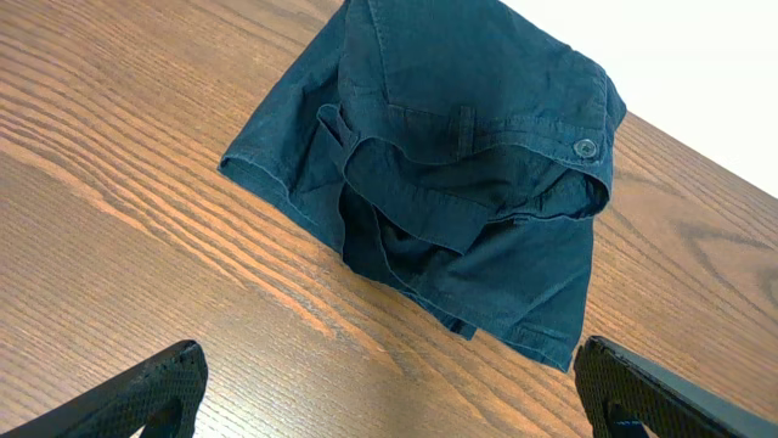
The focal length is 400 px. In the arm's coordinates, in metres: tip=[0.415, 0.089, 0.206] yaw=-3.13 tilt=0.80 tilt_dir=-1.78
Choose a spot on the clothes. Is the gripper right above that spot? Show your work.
Clothes: pixel (462, 146)
Spot straight below the gripper: (325, 353)
Error right in the picture ≈ 0.096 m
Error up in the picture ≈ 0.158 m
Picture right, in the arm's axes = (cos(yaw), sin(yaw)) = (cos(-3.13), sin(-3.13)) = (-1.000, -0.012)
Picture up, in the arm's axes = (-sin(yaw), cos(yaw)) = (0.012, -1.000)
Move = error right × picture right + error up × picture up = 0.096 × (-1.000, -0.012) + 0.158 × (0.012, -1.000) = (-0.094, -0.159) m
New position = tip + move = (0.415, 0.089) + (-0.094, -0.159) = (0.321, -0.070) m
Length of the move = √((-0.094)² + (-0.159)²) = 0.185 m
Lined up (within 0.02 m)? 0.185 ≥ 0.02, so no
